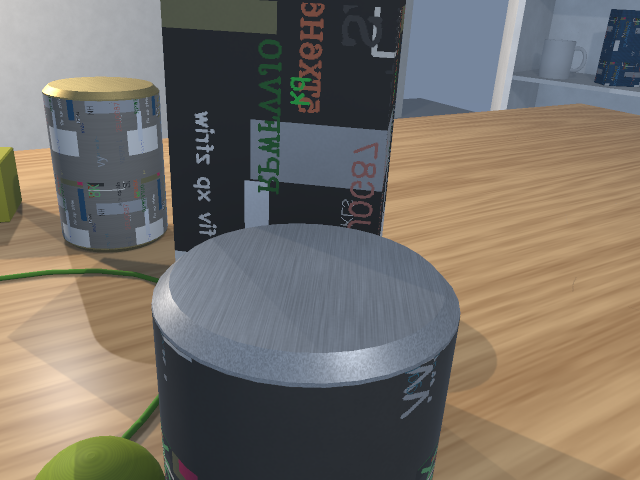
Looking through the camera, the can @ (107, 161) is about 366 mm away.
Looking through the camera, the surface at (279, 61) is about 161 mm away.
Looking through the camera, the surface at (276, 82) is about 164 mm away.
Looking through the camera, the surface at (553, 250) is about 437 mm away.
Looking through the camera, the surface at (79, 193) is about 374 mm away.
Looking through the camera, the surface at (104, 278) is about 360 mm away.
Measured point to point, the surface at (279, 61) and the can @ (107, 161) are 240 mm apart.
